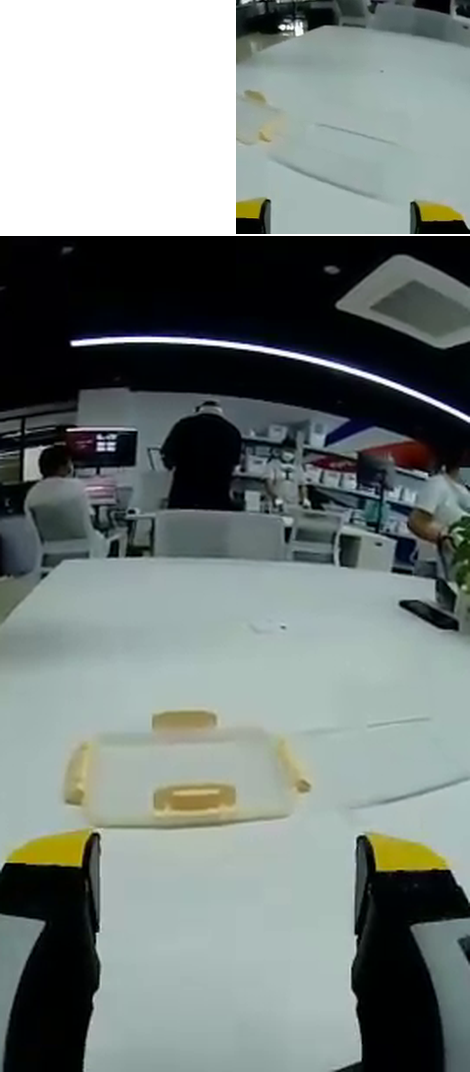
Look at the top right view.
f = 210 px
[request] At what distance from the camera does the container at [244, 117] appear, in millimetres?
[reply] 375 mm.
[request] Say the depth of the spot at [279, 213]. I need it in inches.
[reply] 8.6 in.
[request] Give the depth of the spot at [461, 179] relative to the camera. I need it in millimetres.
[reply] 268 mm.
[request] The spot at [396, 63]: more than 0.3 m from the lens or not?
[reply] Yes.
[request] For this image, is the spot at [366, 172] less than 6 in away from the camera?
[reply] No.
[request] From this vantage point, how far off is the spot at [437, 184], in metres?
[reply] 0.264 m.
